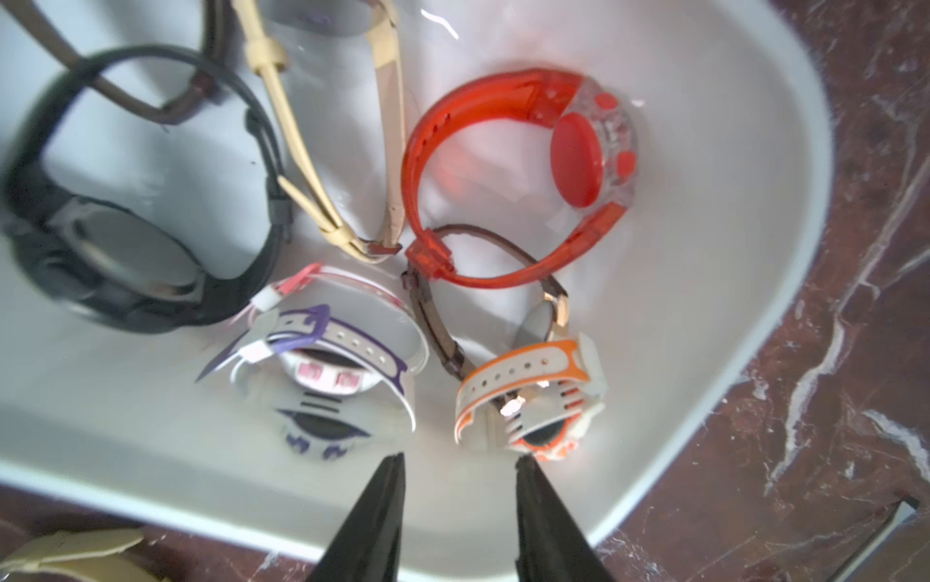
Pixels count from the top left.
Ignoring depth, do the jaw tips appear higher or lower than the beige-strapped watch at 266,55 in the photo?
lower
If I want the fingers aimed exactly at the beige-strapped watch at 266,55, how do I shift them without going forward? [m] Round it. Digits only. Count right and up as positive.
(-0.05, 0.10)
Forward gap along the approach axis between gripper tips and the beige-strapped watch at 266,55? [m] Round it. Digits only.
0.03
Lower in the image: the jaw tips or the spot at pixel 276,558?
the spot at pixel 276,558
